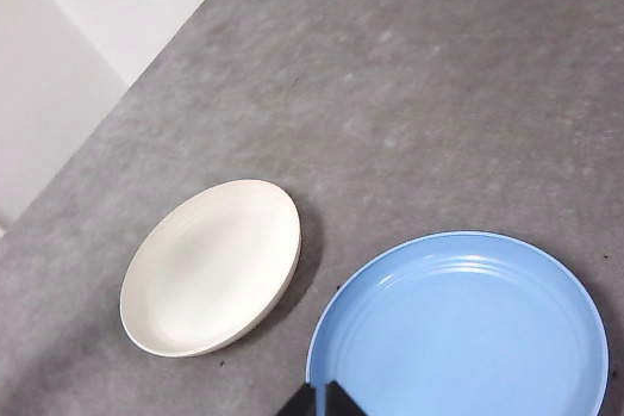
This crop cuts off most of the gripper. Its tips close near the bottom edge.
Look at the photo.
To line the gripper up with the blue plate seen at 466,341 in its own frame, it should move 10.4 cm right and 11.2 cm down.
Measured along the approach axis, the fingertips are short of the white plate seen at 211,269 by 39.9 cm.
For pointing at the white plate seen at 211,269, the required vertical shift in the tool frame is down.
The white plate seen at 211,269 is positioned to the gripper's left.
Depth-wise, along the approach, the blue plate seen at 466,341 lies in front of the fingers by 23.2 cm.
